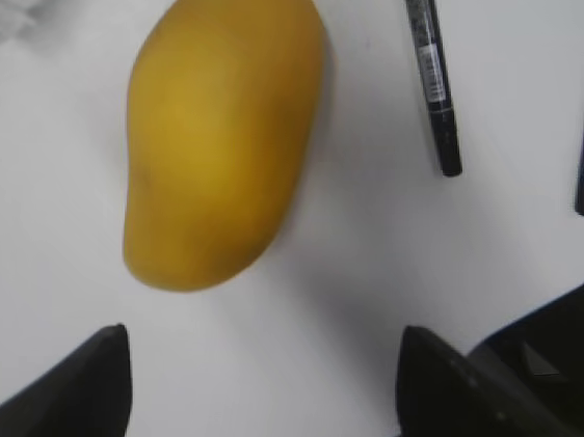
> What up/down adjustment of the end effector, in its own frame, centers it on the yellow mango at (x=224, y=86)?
up: 6.0 centimetres
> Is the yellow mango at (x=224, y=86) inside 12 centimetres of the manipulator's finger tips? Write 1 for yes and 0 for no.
1
